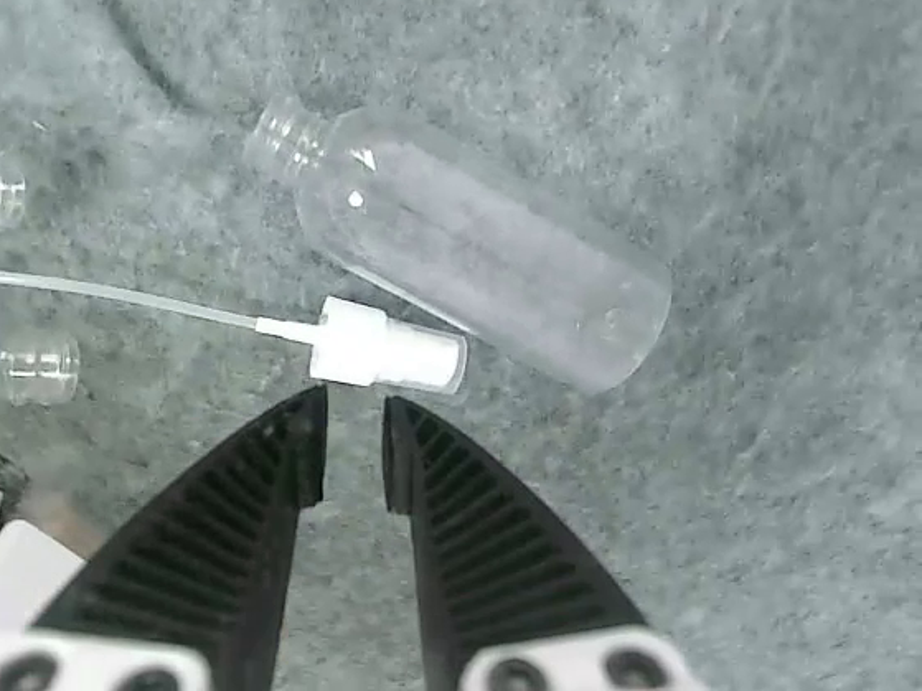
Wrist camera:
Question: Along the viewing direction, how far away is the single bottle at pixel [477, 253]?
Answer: 218 mm from the camera.

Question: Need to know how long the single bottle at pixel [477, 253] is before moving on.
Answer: Best guess, 136 mm.

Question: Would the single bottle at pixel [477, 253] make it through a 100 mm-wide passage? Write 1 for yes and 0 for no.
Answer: 1

